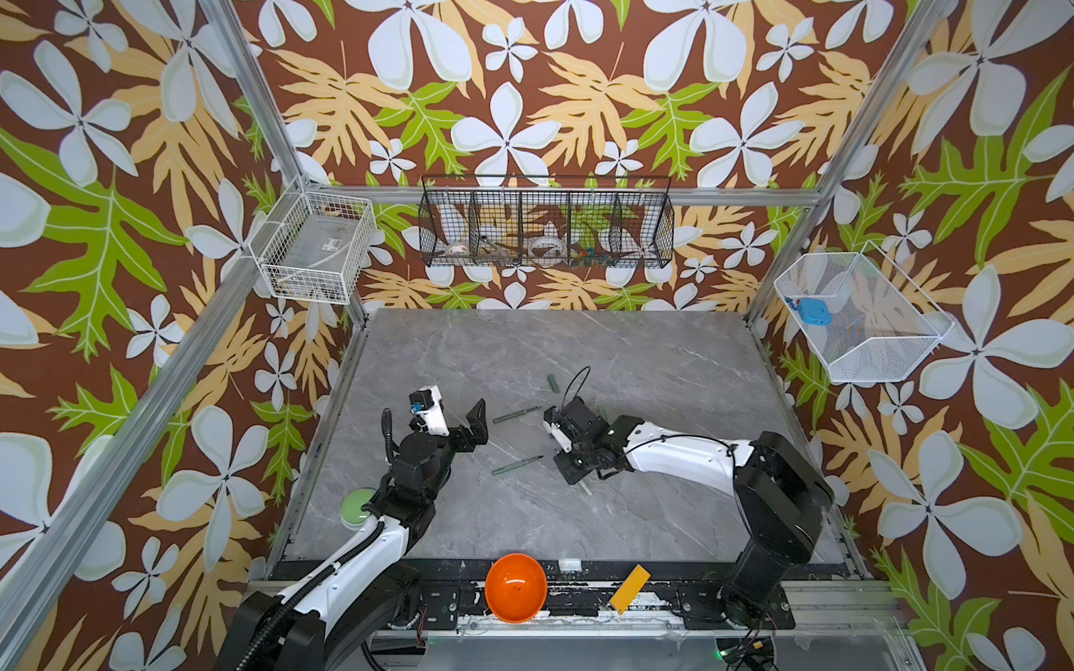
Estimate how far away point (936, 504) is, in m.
0.678
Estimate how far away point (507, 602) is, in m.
0.735
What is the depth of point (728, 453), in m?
0.513
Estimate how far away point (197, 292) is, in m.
0.659
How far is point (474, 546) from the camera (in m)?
0.827
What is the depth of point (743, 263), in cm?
112.0
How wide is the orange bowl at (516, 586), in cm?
11.2
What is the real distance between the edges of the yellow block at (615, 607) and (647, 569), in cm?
9.0
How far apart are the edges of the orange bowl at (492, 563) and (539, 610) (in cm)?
11.4
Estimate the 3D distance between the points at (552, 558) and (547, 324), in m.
0.642
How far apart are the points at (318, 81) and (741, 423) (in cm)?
117.6
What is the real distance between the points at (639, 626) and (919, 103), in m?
1.062
